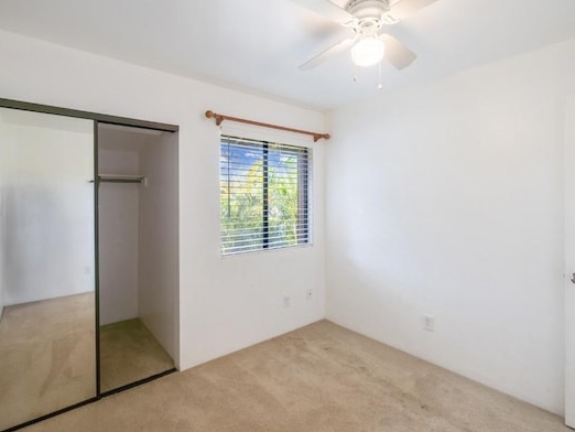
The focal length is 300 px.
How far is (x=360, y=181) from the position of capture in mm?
3258

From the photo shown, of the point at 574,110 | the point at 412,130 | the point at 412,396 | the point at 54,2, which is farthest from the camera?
the point at 412,130

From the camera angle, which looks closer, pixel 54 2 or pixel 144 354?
pixel 54 2

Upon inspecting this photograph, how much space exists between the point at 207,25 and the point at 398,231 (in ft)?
7.68

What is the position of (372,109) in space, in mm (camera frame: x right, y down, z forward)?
(878, -1098, 3090)

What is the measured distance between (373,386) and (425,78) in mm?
2541

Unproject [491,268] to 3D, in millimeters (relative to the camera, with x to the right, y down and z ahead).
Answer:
(1573, 398, 2383)

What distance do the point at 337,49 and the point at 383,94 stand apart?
148 cm

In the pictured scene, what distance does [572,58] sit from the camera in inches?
77.1

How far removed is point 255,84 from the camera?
268 centimetres

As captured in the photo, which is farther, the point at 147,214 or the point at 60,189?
the point at 147,214

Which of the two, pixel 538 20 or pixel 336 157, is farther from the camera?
pixel 336 157

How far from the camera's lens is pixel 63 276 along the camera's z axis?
85.4 inches

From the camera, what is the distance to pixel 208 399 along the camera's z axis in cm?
225

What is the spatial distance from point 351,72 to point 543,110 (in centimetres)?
136

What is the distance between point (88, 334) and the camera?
2.25 meters

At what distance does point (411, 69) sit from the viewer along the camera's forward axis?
2395mm

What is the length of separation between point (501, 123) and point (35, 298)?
3.57 meters

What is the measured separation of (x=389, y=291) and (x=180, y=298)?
6.45 feet

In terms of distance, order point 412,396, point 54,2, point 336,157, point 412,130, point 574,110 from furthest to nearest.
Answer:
point 336,157
point 412,130
point 412,396
point 574,110
point 54,2

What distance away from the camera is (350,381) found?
2.46m

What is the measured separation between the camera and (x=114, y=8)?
159 centimetres

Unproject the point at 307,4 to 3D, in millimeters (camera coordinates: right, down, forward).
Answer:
(89, -925, 1289)
